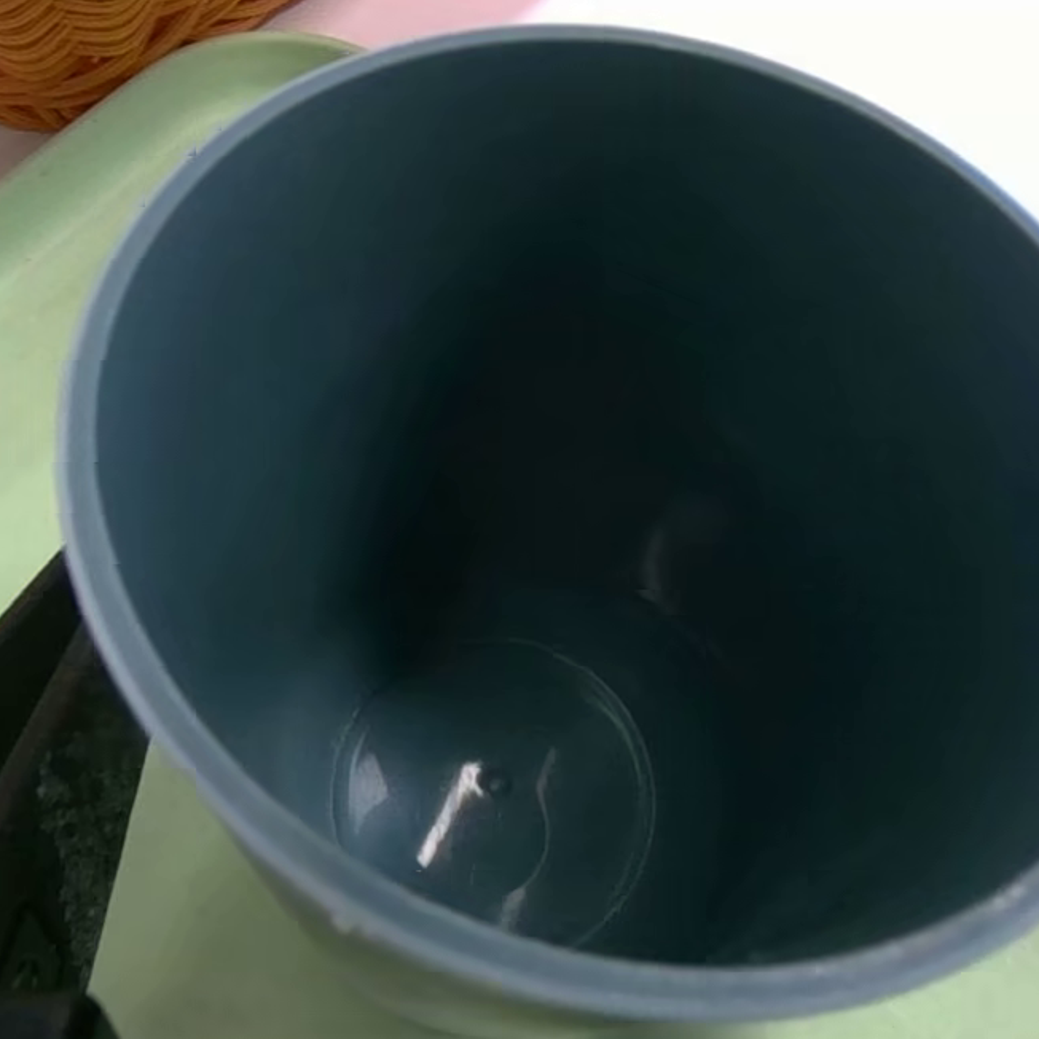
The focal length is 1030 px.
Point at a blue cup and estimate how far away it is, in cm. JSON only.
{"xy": [598, 432], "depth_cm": 12.0}
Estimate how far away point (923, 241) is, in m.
0.083
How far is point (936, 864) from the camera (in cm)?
7.0
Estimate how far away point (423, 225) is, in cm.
9.2
